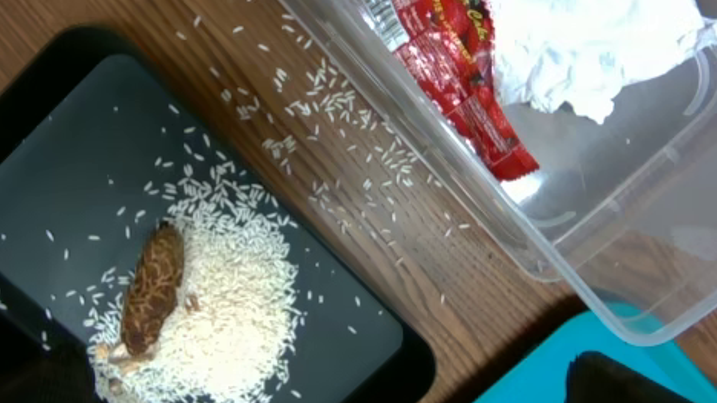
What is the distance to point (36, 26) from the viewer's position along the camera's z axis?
261 millimetres

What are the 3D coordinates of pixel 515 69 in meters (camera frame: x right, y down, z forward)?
(0.080, -0.067, 0.258)

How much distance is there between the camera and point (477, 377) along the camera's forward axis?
0.34 meters

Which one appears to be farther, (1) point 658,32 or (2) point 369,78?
(2) point 369,78

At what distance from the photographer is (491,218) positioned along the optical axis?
313mm

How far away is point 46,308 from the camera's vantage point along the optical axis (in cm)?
28.7

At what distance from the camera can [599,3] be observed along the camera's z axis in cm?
23.6

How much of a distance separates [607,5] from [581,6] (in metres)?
0.01

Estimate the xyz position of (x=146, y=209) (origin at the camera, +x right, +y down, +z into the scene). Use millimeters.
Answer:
(-124, 4, 284)

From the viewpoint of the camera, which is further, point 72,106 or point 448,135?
point 72,106

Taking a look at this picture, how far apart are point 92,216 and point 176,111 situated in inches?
3.12

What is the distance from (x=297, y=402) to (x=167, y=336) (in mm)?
93

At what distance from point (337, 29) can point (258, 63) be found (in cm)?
4.9

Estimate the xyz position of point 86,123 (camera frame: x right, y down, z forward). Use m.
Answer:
(-0.153, -0.044, 0.271)

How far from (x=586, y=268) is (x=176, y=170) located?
0.25 metres

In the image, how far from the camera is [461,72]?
0.26 metres

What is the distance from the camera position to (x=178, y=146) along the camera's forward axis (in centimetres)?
28.0

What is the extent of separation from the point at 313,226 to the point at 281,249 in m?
0.02

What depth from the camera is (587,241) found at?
31.6 cm

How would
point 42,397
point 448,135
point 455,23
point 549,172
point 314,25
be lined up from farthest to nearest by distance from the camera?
point 549,172, point 314,25, point 455,23, point 448,135, point 42,397

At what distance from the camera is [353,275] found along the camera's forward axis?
0.31 meters

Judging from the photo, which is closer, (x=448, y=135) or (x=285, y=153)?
(x=448, y=135)

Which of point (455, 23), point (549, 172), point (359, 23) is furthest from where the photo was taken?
point (549, 172)
